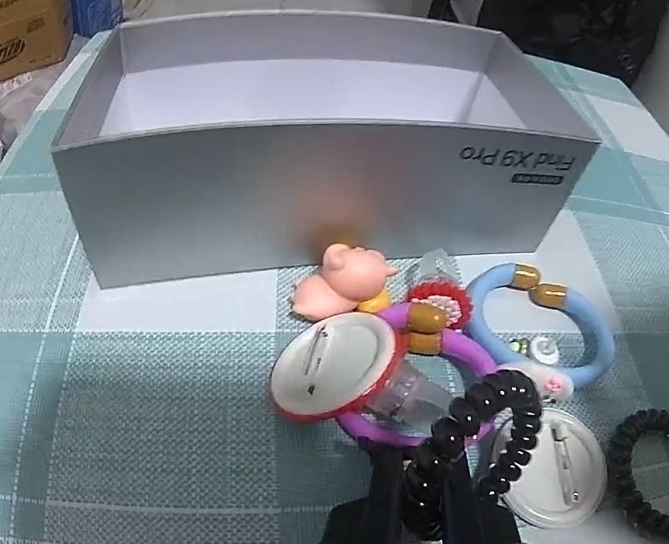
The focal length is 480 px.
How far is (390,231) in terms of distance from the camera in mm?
173

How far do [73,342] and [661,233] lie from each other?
28.7cm

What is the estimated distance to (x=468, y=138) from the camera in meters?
0.144

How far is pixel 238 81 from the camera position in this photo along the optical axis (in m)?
0.212

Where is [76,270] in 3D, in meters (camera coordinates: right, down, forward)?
(-0.102, -0.004, 0.169)

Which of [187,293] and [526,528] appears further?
[187,293]

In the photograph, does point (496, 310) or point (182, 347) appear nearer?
point (182, 347)

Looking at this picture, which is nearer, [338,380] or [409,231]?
[338,380]

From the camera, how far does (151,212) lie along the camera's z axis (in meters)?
0.144

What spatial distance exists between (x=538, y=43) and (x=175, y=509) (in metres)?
0.586

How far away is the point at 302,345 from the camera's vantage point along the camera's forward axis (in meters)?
0.148

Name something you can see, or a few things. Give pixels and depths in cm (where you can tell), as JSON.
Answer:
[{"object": "open grey box", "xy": [310, 192], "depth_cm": 15.2}, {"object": "badge", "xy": [333, 371], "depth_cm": 13.4}, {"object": "purple bracelet", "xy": [465, 355]}, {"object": "table", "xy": [108, 441], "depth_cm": 13.0}]

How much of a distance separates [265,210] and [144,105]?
0.108 m

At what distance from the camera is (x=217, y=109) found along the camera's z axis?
22.0cm

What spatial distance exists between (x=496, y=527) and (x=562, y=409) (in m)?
0.089

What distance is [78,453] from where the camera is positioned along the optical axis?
126mm

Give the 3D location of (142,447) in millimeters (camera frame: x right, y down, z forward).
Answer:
(-60, 50, 130)

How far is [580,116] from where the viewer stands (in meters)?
0.160
